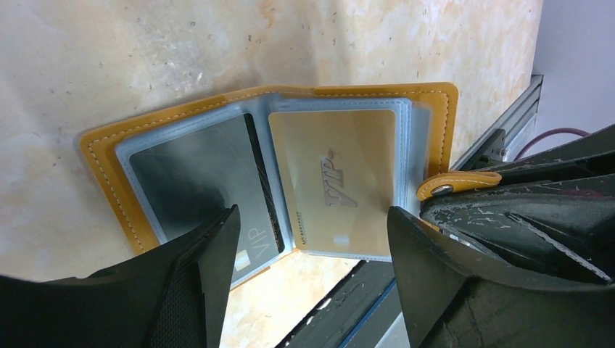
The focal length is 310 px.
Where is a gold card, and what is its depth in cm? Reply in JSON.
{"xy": [333, 145], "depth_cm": 14.0}
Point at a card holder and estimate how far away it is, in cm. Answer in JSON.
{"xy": [159, 155], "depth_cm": 12.6}
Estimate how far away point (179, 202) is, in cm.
13.7
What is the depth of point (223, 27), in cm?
14.1
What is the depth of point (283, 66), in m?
0.17
